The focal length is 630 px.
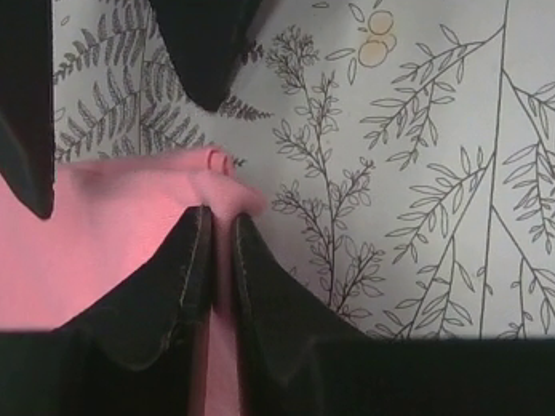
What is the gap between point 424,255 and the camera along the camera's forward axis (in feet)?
0.627

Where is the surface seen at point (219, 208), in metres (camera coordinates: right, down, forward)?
(-0.014, 0.000, 0.155)

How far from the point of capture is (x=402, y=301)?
0.631 feet

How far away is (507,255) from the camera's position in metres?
0.183

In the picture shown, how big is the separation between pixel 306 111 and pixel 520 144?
0.215 feet

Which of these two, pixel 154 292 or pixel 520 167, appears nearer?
pixel 154 292

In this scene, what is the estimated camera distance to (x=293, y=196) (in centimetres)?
20.7

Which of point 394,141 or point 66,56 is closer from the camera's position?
point 394,141

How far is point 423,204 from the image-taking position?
0.631 ft

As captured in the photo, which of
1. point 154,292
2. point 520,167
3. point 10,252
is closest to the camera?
point 154,292

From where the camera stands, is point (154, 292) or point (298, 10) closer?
point (154, 292)

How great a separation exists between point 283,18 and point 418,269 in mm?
94

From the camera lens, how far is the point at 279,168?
20.9 cm

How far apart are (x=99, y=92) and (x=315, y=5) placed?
90 mm

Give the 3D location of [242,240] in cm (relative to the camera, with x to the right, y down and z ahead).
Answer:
(-0.7, 0.6, 12.3)

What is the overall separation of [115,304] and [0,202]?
0.166m

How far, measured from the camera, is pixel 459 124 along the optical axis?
0.190 metres

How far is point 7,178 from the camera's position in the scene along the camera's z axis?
159 mm

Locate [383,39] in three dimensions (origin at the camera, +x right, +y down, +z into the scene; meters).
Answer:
(0.034, -0.054, 0.200)

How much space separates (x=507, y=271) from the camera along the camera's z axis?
183mm

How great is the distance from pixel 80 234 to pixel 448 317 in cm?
11.8

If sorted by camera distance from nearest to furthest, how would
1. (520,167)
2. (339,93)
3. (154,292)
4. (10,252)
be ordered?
(154,292) → (520,167) → (339,93) → (10,252)

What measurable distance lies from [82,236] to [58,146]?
2.14 inches
